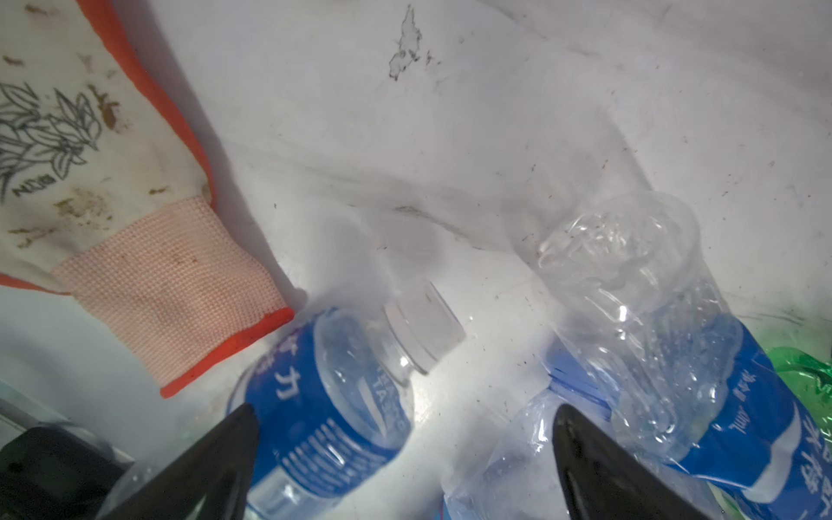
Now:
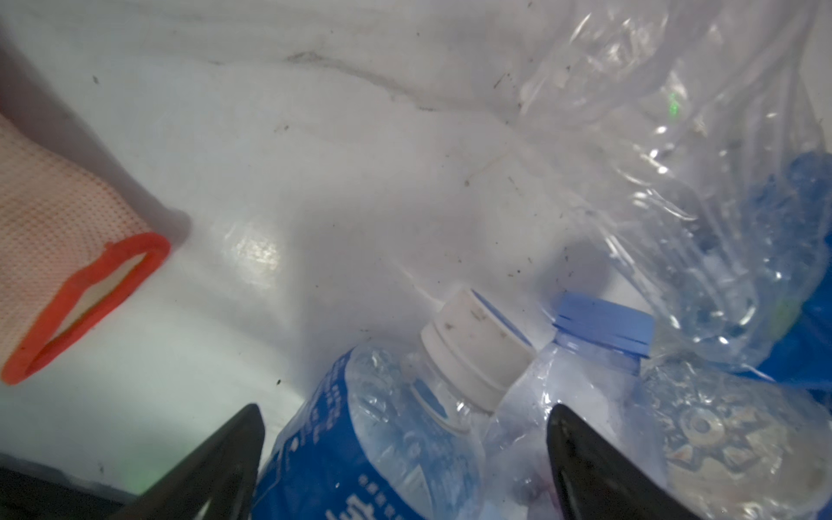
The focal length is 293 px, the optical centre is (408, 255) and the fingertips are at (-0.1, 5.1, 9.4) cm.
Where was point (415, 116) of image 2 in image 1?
[470, 252]
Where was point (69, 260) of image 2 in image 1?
[234, 319]
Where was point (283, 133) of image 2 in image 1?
[382, 251]
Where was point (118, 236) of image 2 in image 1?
[267, 307]
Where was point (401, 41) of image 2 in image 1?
[467, 207]
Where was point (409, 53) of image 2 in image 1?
[471, 214]
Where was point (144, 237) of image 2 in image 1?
[284, 310]
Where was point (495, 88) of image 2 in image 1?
[523, 241]
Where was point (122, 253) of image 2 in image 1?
[272, 321]
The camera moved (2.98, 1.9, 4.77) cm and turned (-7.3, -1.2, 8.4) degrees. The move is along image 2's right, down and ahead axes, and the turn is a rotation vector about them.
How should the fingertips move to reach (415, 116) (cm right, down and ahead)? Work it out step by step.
Same point in image 1: (470, 252)
Lens distortion: small, but non-square pixels can throw off triangulation
Depth by eye ≈ 10.0 cm
Right of the camera ≈ 0.2 cm
Down from the camera ≈ -4.4 cm
Offset = (right, down, depth) - fingertips = (0.2, -4.4, 10.0) - (-0.1, 5.1, 9.4) = (0.3, -9.5, 0.6) cm
Between the fingers? no
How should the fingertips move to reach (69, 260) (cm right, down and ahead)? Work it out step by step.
Same point in image 1: (234, 319)
Lens distortion: small
Without the rotation = (234, 319) rotated by (7.3, 1.2, -8.4) degrees = (254, 304)
Parallax in x = 254 - 69 = 185 px
Pixels from centre = 254 - 408 = -154 px
Depth = (focal length * move right - pixels from centre * move ahead) / parallax = (293 * 2.98 - (-154) * 4.77) / 185 = (873.14 - (-734.58)) / 185 = 1607.72 / 185 = 8.7 cm
Right of the camera = (x - centre x) * depth / focal length = (69 - 408) * 8.7 / 293 = -10.1 cm
Down from the camera = (y - centre y) * depth / focal length = (260 - 255) * 8.7 / 293 = 0.1 cm
Offset = (right, down, depth) - fingertips = (-10.1, 0.1, 8.7) - (-0.1, 5.1, 9.4) = (-10.0, -5.0, -0.7) cm
Between the fingers? no
